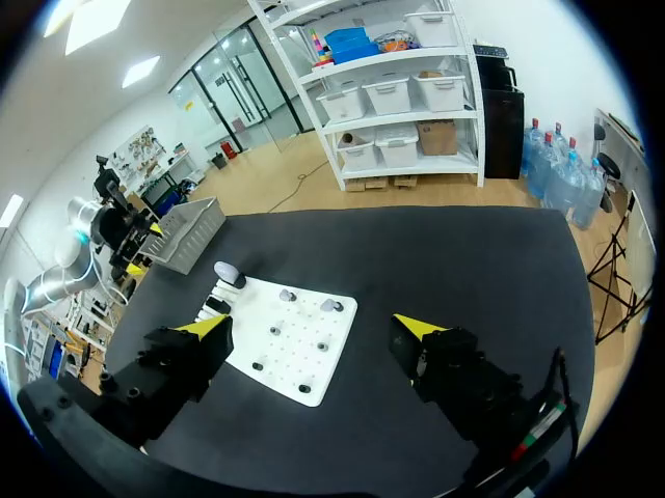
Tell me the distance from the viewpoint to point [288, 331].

Approximately 29.5 cm.

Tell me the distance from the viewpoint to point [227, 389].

Approximately 26.1 cm.

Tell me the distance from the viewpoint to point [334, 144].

Approximately 166.2 cm.

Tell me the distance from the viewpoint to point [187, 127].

Approximately 399.3 cm.

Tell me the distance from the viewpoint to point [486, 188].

Approximately 122.6 cm.

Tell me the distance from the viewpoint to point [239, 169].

Approximately 346.3 cm.

